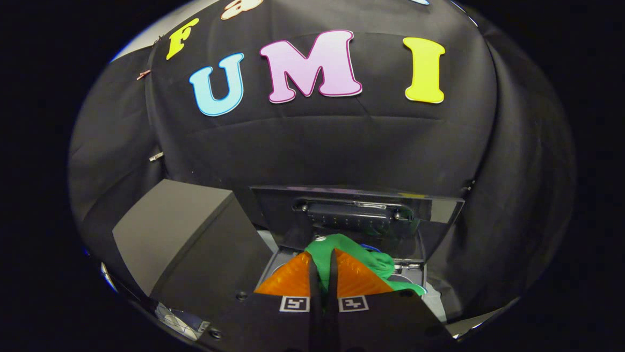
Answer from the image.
Measured from the camera, the spot at [189, 109] is 70.5 cm away.
Measured from the camera, the spot at [215, 250] is 24.8 cm away.
Measured from the camera, the washing machine at [353, 221] is 25.6 cm away.
Measured from the camera, the spot at [448, 100] is 45.9 cm away.
Measured from the camera, the spot at [182, 180] is 100.0 cm away.
Measured from the camera, the spot at [363, 126] is 63.2 cm away.
Of the spot at [463, 167] and the spot at [305, 196], the lower depth value goes to the spot at [305, 196].
Between the washing machine at [353, 221] and the spot at [363, 126], the distance is 50.2 cm.
